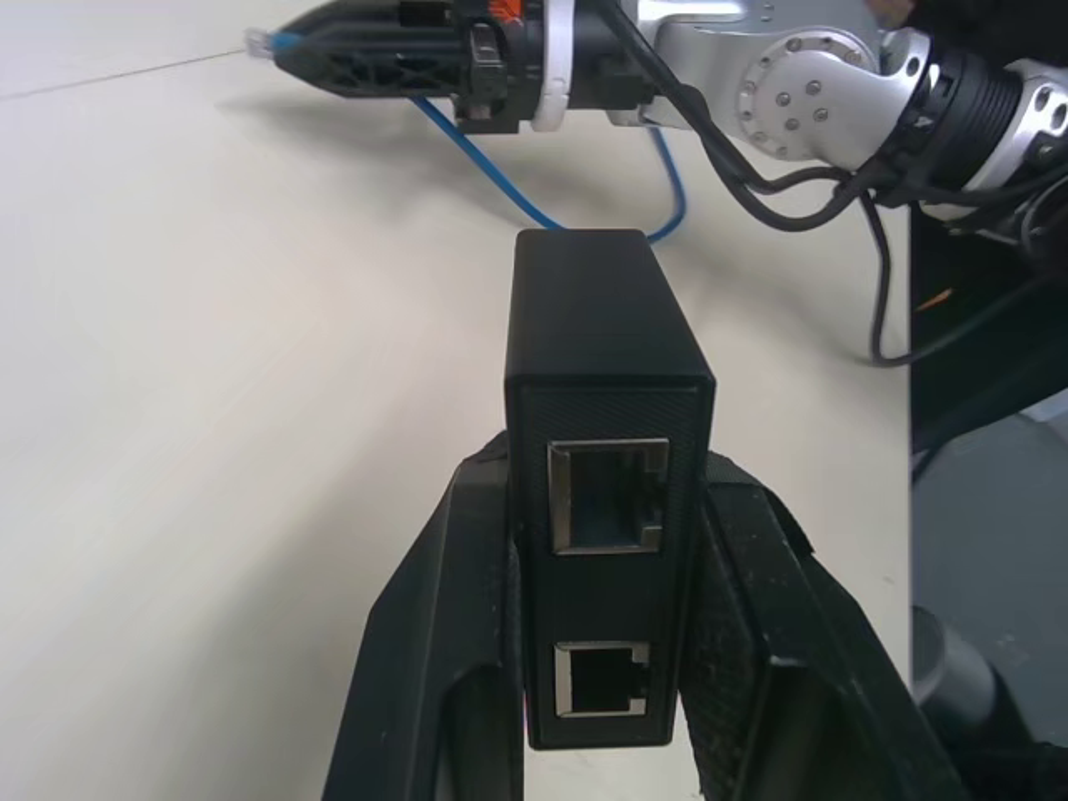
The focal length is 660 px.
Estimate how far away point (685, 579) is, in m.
0.073
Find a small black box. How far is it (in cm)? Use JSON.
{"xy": [609, 387], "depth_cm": 6.4}
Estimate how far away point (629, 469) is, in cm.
6.8
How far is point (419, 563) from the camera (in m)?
0.069
